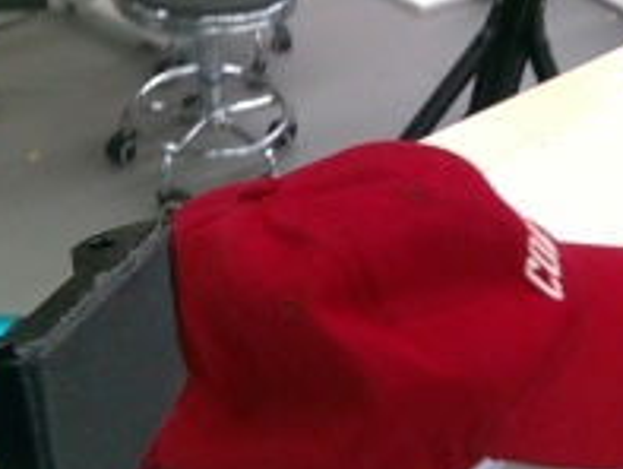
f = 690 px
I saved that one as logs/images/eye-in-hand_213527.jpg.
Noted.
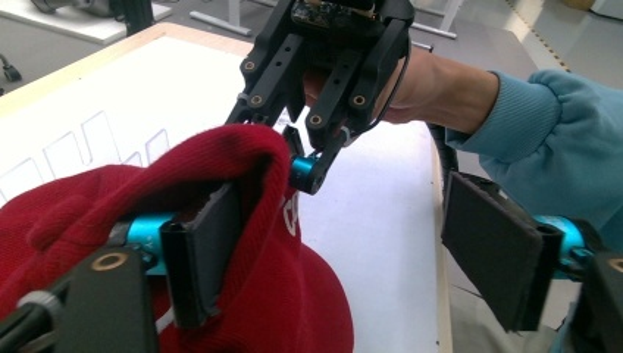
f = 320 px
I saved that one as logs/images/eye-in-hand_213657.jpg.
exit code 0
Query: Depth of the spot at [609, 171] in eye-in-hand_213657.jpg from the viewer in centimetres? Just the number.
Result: 24.2
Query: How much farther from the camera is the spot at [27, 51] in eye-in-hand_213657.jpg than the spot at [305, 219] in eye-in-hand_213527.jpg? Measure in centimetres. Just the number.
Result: 144.5
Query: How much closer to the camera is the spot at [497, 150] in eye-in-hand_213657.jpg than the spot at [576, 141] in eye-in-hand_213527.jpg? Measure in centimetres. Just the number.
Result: 24.0
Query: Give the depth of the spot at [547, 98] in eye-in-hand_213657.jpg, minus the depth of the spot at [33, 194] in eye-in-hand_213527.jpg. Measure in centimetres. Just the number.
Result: -115.8
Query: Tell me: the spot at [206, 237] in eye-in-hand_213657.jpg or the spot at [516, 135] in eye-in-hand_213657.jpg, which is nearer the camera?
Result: spot at [206, 237] in eye-in-hand_213657.jpg
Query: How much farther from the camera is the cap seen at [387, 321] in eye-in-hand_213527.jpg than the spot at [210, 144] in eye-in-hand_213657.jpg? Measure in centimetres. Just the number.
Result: 14.3
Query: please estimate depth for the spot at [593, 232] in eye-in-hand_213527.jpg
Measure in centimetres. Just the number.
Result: 43.0
